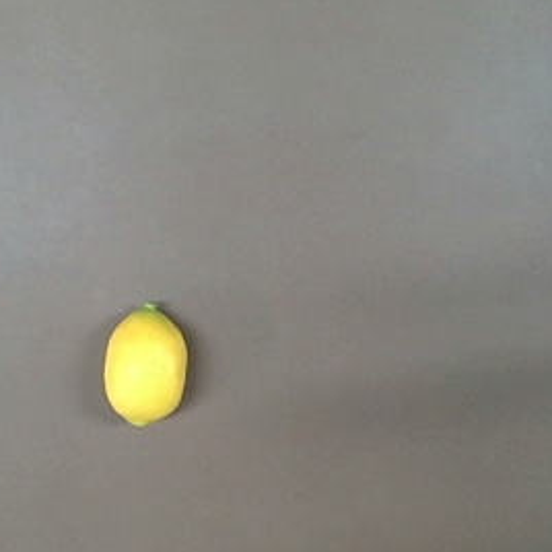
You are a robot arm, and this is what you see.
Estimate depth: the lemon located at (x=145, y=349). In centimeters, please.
58.2cm from the camera.
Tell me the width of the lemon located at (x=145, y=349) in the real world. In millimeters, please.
It's about 61mm across.
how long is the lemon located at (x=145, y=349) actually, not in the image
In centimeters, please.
About 9.1cm, I think.
